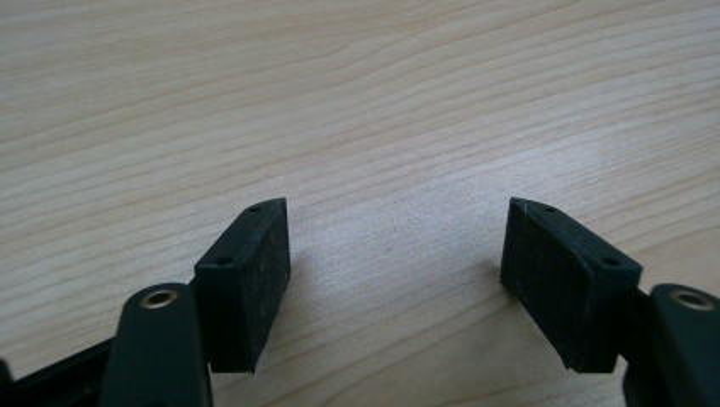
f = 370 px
Looking at the point at <632, 273> and the point at <43, 287>, the camera sits closer to the point at <632, 273>.
Measured from the camera, the point at <337, 182> is 126 mm away.
Ranking the point at <408, 63> and the point at <72, 389> by depth, the farther comes out as the point at <408, 63>.
The vector from the point at <408, 63> to the point at <43, 287> has a length of 149 mm.
In the real scene, the point at <72, 389> and the point at <337, 182> are separated by 86 mm, point to point.
The estimated depth of the point at <586, 355> from the camera is 67 mm.
Seen from the camera, the point at <573, 321> lies at a depth of 69 mm.
